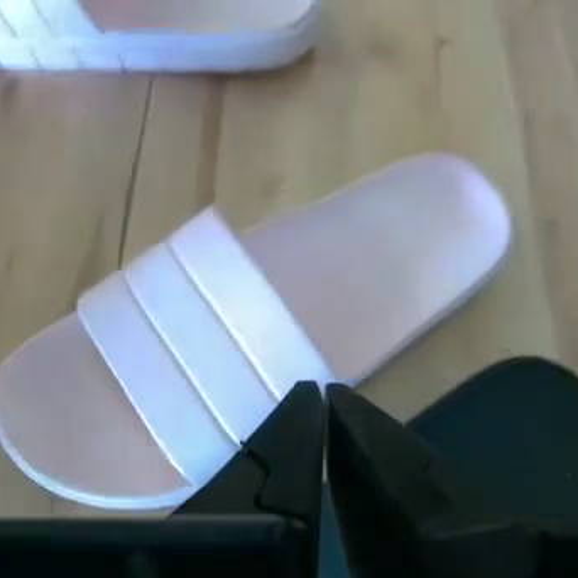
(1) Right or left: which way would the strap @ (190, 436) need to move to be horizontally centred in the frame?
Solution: right
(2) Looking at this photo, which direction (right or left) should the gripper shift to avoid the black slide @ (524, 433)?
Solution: left
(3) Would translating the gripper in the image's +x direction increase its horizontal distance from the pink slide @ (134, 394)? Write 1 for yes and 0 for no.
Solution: 1
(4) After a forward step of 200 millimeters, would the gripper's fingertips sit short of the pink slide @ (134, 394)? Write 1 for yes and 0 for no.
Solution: 0
